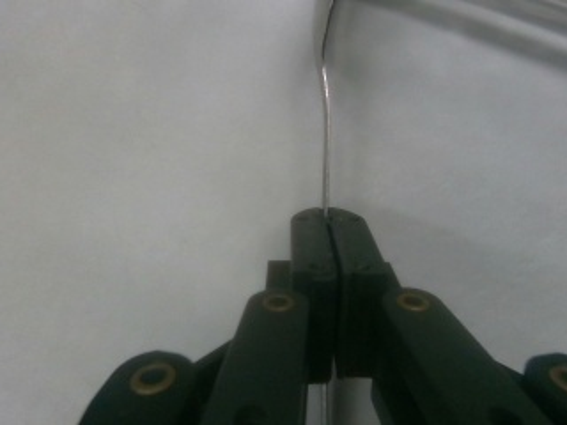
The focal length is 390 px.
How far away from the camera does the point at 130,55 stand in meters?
0.137

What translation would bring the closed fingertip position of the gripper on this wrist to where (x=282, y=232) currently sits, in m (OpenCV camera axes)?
(-0.011, -0.001, 0.004)

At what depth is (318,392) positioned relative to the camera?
85mm

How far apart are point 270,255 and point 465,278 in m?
0.056

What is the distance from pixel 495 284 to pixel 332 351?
5.7 centimetres

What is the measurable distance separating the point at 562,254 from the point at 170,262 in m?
0.113

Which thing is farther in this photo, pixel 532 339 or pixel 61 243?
pixel 61 243

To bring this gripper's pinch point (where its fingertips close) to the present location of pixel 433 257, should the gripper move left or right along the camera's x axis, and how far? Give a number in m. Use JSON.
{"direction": "right", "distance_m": 0.032}

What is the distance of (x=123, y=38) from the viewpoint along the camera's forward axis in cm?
13.9

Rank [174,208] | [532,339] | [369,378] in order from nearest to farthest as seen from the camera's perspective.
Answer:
[369,378], [532,339], [174,208]

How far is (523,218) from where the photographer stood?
0.354 feet

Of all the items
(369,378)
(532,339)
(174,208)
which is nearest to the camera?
(369,378)

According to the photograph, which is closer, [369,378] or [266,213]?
[369,378]

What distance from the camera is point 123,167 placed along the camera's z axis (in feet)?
0.419

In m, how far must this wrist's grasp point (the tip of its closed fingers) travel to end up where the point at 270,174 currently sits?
0.025

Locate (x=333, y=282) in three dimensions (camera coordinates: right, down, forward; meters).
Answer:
(0.010, 0.014, 0.075)

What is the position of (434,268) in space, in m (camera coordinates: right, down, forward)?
(0.043, 0.016, 0.108)

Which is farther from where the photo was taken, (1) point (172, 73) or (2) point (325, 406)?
(1) point (172, 73)

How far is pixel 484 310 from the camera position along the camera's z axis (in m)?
0.104

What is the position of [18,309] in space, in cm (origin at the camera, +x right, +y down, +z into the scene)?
(-8.3, 3.0, 12.2)

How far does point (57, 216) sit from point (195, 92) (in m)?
0.061

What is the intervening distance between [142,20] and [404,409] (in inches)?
5.76

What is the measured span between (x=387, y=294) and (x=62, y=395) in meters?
0.102

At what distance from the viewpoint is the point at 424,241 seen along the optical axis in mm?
110

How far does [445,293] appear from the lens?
0.106 metres

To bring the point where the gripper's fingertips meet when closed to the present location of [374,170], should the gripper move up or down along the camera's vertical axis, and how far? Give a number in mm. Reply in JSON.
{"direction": "up", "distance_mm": 19}

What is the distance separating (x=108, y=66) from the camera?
137 mm
